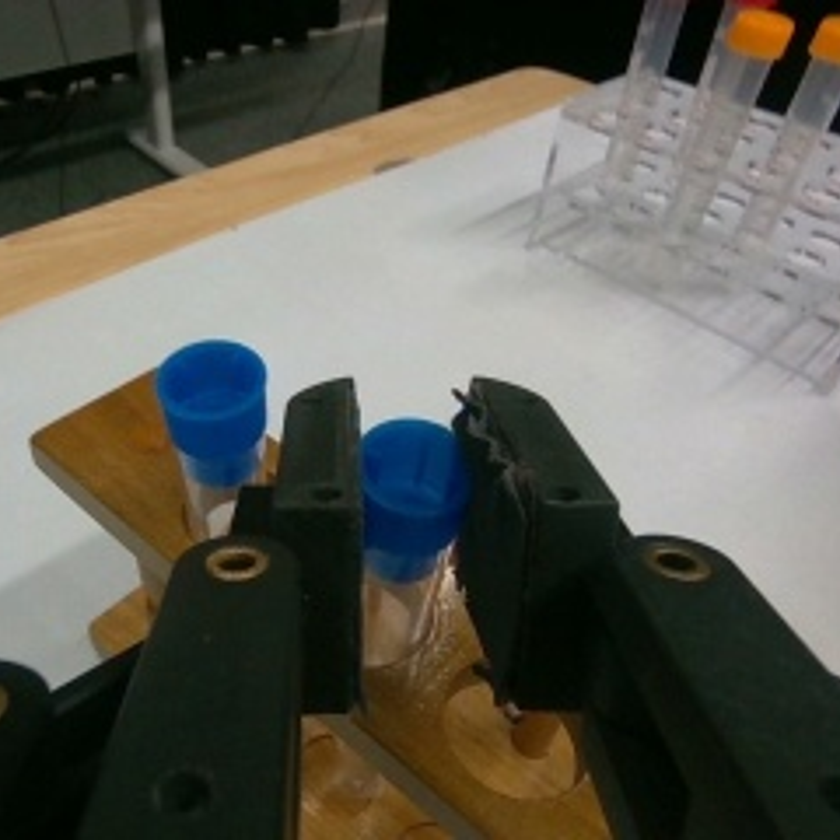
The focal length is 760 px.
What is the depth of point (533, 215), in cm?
41.4
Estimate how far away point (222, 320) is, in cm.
32.9
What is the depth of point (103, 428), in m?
0.156
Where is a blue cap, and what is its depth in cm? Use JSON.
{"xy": [211, 372], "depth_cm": 11.5}
